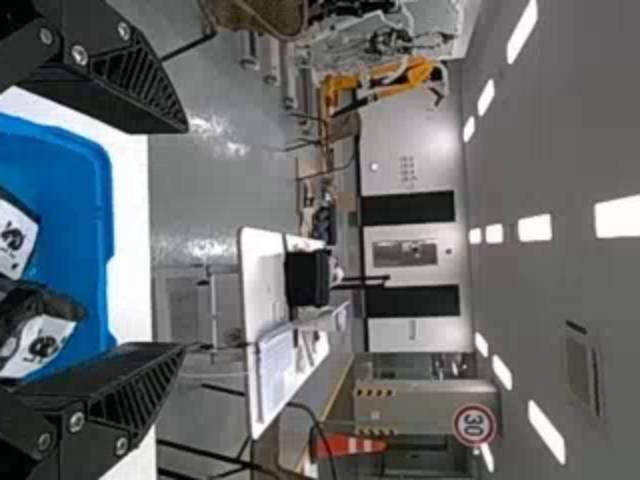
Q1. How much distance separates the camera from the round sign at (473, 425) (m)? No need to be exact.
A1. around 4.88m

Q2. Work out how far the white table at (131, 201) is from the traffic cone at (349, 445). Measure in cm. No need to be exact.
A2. around 484cm

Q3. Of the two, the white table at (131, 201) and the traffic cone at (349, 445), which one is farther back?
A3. the traffic cone

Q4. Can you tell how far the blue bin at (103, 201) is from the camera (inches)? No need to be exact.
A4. around 18in

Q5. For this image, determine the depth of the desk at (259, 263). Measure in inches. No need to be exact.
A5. around 52in

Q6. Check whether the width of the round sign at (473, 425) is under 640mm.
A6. yes

